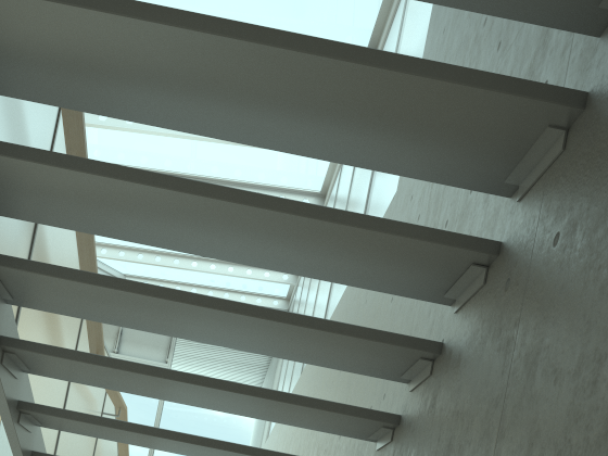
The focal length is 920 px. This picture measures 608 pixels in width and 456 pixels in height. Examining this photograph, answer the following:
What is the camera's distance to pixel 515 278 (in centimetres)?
241

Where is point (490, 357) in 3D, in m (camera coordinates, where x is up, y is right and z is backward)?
(-0.32, 0.48, -2.43)

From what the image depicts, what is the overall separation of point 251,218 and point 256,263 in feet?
1.17

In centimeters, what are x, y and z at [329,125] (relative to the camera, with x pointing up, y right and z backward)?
(23, 6, -249)

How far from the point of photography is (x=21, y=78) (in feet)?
8.31

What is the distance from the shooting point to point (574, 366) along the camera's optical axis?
1.81 meters

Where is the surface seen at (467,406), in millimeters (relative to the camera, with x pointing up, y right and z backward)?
(-465, 444, -2515)

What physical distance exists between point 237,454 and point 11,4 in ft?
7.08

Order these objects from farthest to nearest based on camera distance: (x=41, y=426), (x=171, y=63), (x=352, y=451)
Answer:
(x=352, y=451) > (x=41, y=426) > (x=171, y=63)

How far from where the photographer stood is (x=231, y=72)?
2.34 meters

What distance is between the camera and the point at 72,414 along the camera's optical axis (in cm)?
379

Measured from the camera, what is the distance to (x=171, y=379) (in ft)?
11.1

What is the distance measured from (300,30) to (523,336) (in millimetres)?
7183

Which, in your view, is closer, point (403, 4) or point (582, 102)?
point (582, 102)

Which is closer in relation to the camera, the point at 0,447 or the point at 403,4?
the point at 403,4

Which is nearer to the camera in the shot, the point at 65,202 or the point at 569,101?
the point at 569,101

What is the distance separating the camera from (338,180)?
11031mm

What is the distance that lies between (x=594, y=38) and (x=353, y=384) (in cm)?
302

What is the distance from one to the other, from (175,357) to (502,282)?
14.7 meters

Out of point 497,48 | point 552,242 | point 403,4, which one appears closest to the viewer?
point 552,242

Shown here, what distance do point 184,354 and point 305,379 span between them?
8.43 m

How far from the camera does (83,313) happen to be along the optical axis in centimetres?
335

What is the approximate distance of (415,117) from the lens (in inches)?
94.0
